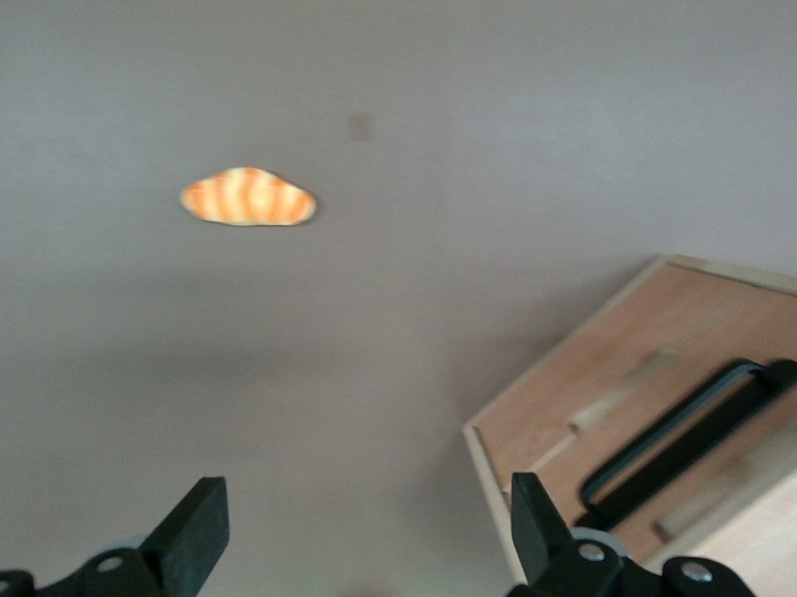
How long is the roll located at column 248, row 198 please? About 5.8 in
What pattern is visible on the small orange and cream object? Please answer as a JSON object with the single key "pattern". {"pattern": "stripes"}
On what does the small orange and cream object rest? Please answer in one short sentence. It rests on a plain grey surface.
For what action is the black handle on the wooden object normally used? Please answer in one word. Pulling
